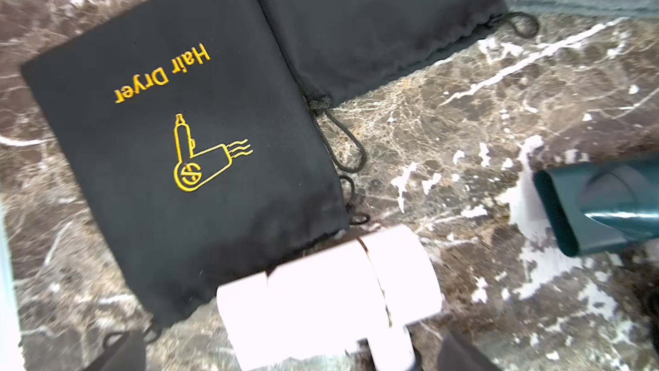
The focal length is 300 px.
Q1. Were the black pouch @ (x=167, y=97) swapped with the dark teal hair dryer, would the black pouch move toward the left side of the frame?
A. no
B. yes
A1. A

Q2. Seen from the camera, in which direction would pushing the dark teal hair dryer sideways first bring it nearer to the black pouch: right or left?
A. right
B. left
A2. B

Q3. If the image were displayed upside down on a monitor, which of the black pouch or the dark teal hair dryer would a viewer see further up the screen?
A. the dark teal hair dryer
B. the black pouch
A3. A

